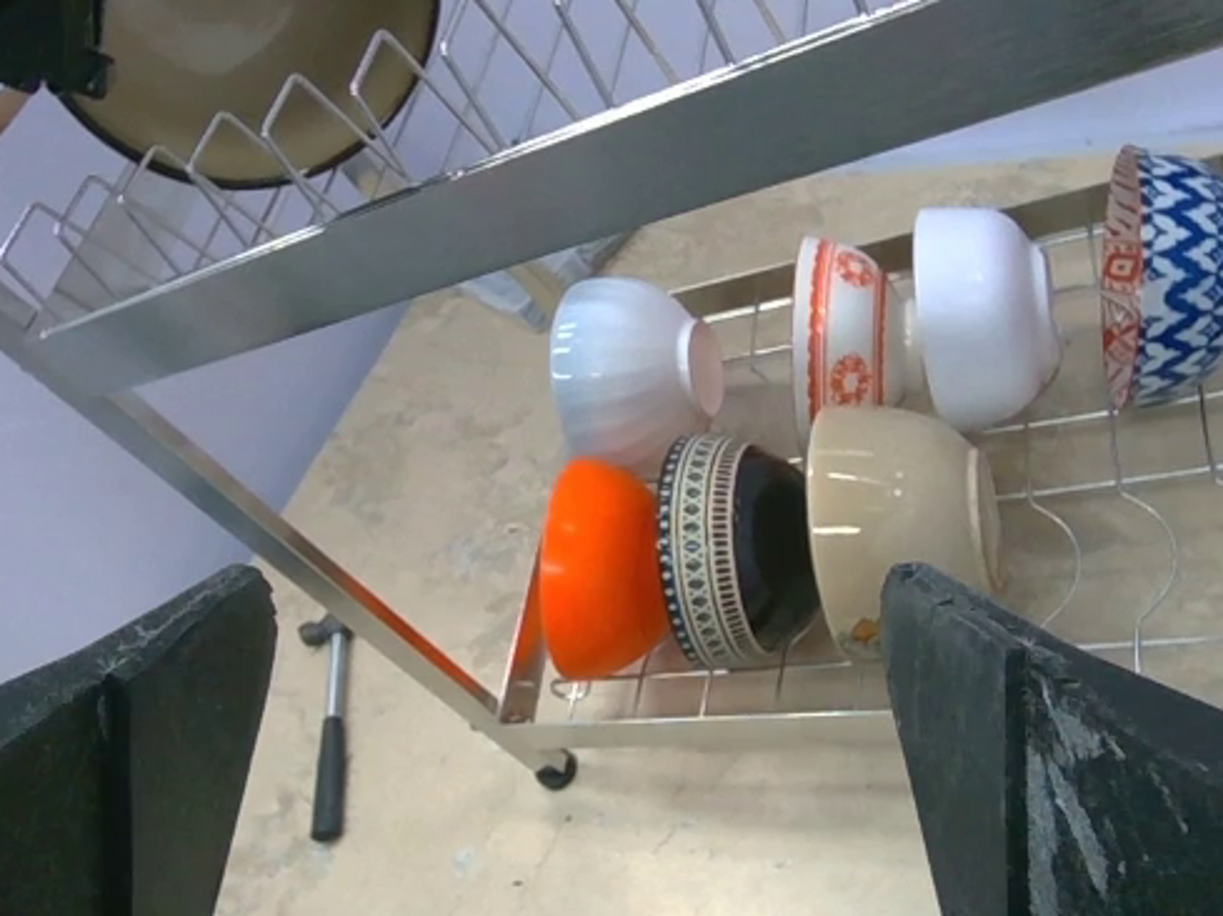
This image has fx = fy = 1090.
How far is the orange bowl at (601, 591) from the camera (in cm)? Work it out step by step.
Actual span ≈ 10.3 cm
Opposite edges: (588, 462), (608, 674)
Span in pixels = √((608 − 588)² + (674 − 462)²) = 213 px
Depth = focal length × actual span ÷ span in pixels = 1090 × 10.3 ÷ 213 = 52.7 cm
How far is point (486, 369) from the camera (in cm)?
85.5
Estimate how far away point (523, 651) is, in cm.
59.2
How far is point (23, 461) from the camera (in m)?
0.770
